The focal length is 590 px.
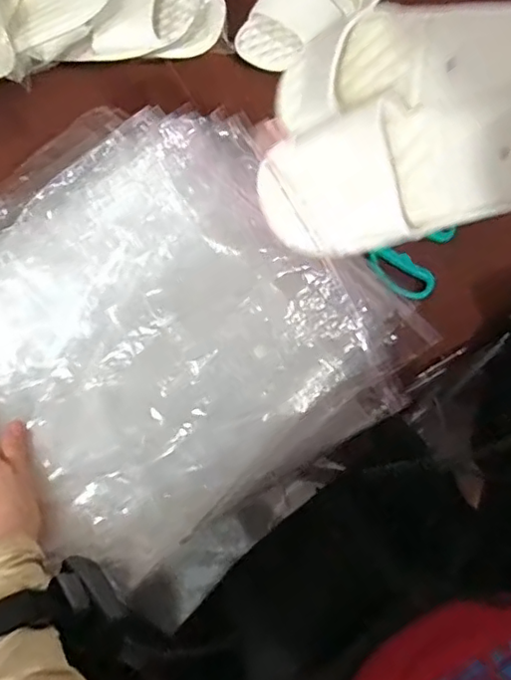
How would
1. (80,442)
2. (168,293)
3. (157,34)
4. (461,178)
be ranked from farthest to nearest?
1. (157,34)
2. (168,293)
3. (80,442)
4. (461,178)

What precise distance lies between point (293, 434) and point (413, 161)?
26.0 centimetres

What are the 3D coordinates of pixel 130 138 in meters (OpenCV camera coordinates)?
(-0.124, -0.201, 0.569)

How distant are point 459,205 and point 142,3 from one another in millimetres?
449

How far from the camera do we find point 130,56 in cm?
67.4

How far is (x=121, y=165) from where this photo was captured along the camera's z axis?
0.57 meters

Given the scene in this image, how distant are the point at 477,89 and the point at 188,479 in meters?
0.40

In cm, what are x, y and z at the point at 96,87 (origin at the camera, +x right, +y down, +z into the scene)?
(-19.8, -31.5, 70.3)

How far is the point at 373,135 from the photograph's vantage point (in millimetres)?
461

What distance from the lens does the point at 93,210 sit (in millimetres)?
562

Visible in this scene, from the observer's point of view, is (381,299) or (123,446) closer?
(123,446)

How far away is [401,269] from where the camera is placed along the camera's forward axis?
2.032ft

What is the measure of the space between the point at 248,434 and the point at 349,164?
0.25 meters

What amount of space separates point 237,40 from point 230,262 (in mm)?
356

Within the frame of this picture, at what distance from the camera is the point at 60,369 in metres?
0.54

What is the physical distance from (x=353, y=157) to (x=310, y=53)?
0.13m

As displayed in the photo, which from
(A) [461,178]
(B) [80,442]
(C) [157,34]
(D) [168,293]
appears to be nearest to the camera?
(A) [461,178]

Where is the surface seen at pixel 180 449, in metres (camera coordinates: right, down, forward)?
(-0.063, 0.090, 0.513)

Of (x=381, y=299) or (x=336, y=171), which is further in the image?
(x=381, y=299)

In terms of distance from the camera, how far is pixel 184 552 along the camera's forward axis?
1239 mm

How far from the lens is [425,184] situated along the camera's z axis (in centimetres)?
47.6

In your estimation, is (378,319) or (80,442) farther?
(378,319)

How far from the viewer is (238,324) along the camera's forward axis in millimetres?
562
